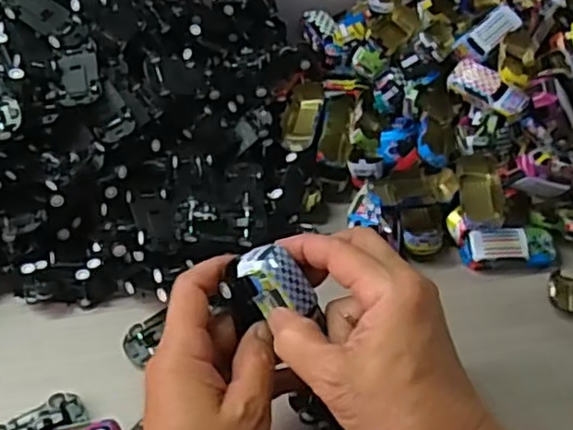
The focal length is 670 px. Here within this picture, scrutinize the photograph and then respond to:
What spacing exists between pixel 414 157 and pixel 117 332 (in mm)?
248

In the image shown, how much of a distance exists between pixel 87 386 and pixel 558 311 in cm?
30.6

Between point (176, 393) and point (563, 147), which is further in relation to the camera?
point (563, 147)

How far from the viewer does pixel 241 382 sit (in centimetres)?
33.2

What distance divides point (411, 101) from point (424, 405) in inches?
10.73

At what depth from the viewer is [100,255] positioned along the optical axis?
0.452m

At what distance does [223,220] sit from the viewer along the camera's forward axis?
1.501 feet

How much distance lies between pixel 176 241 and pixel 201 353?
135 mm

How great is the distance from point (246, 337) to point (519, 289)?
208 millimetres

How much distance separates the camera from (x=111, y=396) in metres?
0.420

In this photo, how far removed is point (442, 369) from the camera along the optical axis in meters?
0.313

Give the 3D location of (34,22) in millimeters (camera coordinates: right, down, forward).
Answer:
(-176, -134, 448)

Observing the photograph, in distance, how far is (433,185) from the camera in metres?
0.501

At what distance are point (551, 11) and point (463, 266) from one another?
223 mm

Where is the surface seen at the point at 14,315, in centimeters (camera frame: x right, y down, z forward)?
(-18.9, 6.9, 46.1)

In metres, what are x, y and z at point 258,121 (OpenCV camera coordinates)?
(-0.022, -0.073, 0.519)

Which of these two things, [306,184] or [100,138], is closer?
[100,138]

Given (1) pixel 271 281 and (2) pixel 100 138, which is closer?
(1) pixel 271 281

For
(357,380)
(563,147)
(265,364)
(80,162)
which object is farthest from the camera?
(563,147)

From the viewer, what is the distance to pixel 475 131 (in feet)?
1.693

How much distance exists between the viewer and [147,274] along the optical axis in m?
0.454

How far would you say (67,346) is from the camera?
1.450 ft

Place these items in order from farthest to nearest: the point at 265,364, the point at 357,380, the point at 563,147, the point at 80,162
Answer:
the point at 563,147
the point at 80,162
the point at 265,364
the point at 357,380
